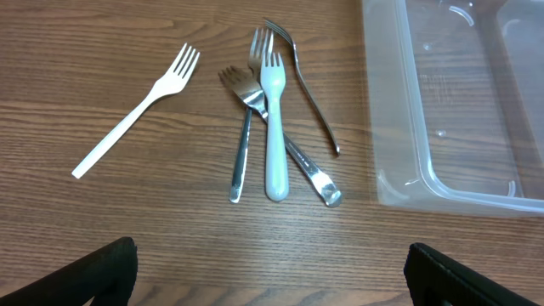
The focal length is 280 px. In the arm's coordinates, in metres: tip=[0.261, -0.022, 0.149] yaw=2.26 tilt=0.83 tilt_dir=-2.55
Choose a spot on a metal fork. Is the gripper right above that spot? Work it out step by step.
Metal fork: pixel (270, 25)
Where the gripper would land: (252, 256)
Error right in the picture ≈ 0.013 m
Error up in the picture ≈ 0.263 m
Picture right, in the arm's axes = (cos(yaw), sin(yaw)) = (cos(2.26), sin(2.26)) = (-0.636, 0.772)
Picture up, in the arm's axes = (-sin(yaw), cos(yaw)) = (-0.772, -0.636)
Move = error right · picture right + error up · picture up = 0.013 · (-0.636, 0.772) + 0.263 · (-0.772, -0.636) = (-0.211, -0.157) m
New position = tip + move = (0.261, -0.022) + (-0.211, -0.157) = (0.050, -0.179) m
Distance to move = √((-0.211)² + (-0.157)²) = 0.263 m
Lined up (within 0.02 m)? 0.263 ≥ 0.02, so no
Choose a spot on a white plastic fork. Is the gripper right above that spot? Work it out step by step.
White plastic fork: pixel (273, 70)
Where the gripper would land: (252, 256)
Error right in the picture ≈ 0.015 m
Error up in the picture ≈ 0.180 m
Picture right, in the arm's axes = (cos(yaw), sin(yaw)) = (cos(2.26), sin(2.26)) = (-0.636, 0.772)
Picture up, in the arm's axes = (-sin(yaw), cos(yaw)) = (-0.772, -0.636)
Move = error right · picture right + error up · picture up = 0.015 · (-0.636, 0.772) + 0.180 · (-0.772, -0.636) = (-0.148, -0.103) m
New position = tip + move = (0.261, -0.022) + (-0.148, -0.103) = (0.113, -0.125) m
Distance to move = √((-0.148)² + (-0.103)²) = 0.180 m
Lined up (within 0.02 m)? 0.180 ≥ 0.02, so no
